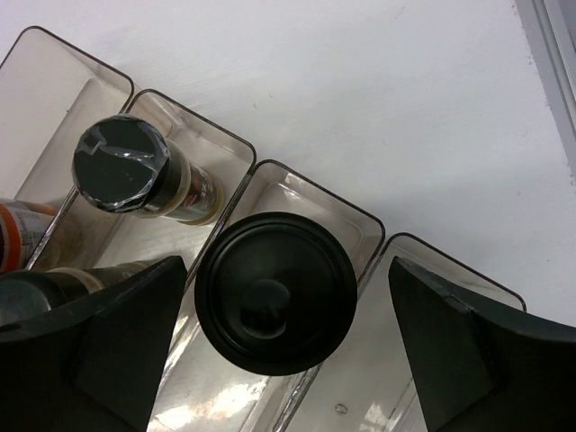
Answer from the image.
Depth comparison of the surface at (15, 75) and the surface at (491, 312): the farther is the surface at (15, 75).
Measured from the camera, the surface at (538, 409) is 6.2 cm away.
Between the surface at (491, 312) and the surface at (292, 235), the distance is 6.6 cm.
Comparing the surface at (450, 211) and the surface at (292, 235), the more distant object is the surface at (450, 211).
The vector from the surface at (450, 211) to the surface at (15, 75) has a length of 28.9 cm.
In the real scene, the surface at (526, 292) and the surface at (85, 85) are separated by 34.1 cm, point to point.
